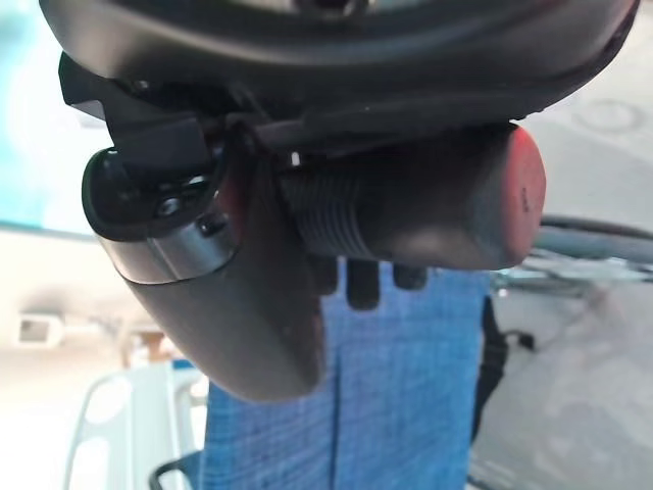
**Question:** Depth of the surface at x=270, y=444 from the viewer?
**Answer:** Looks like 176 mm.

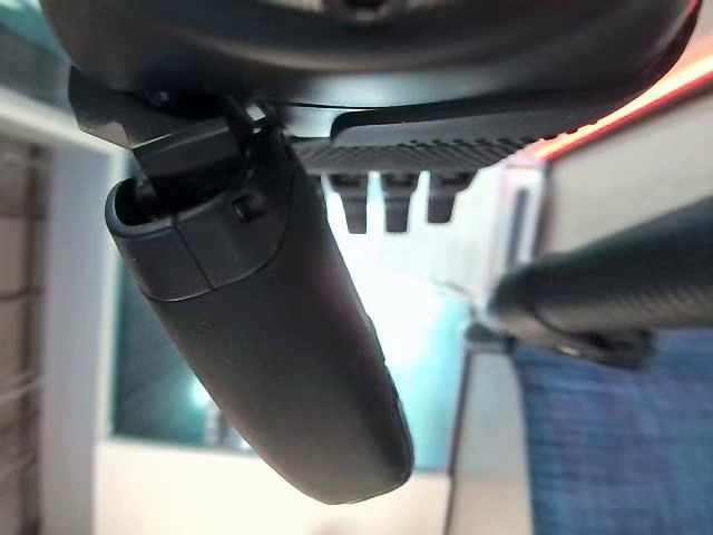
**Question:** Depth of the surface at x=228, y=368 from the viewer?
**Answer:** Looks like 62 mm.

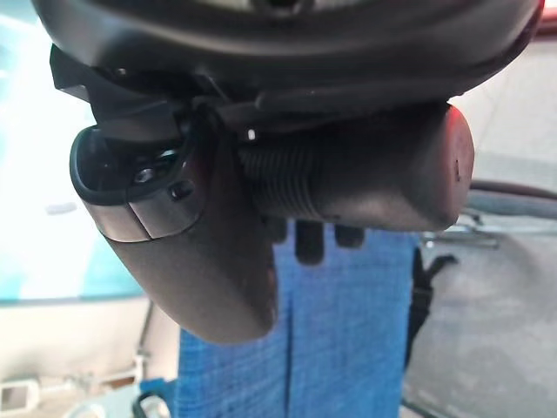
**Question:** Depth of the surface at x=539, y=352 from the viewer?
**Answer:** Looks like 537 mm.

